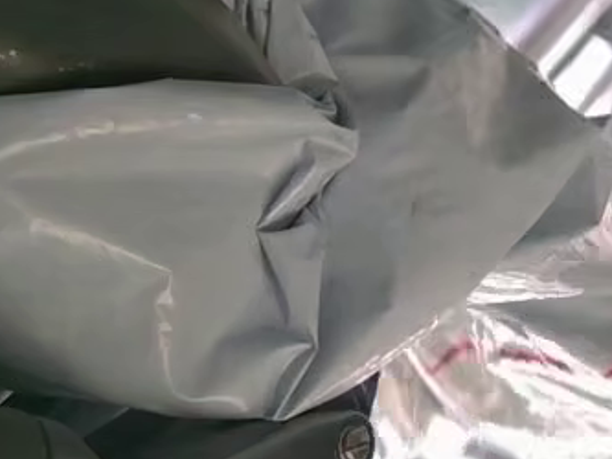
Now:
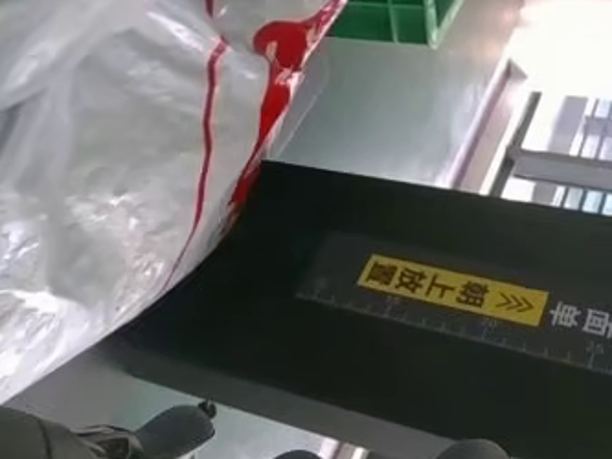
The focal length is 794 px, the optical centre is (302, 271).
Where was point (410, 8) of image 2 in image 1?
out of view
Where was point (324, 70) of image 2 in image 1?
out of view
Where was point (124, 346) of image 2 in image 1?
hidden
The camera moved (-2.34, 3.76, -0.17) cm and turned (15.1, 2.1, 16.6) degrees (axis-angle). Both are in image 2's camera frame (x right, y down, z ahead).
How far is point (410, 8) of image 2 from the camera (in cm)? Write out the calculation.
Same point in image 1: out of view, so can't triangulate
Depth by eye ≈ 54.8 cm
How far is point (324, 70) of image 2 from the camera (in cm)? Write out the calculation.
Same point in image 1: out of view, so can't triangulate
Depth by eye ≈ 61.2 cm
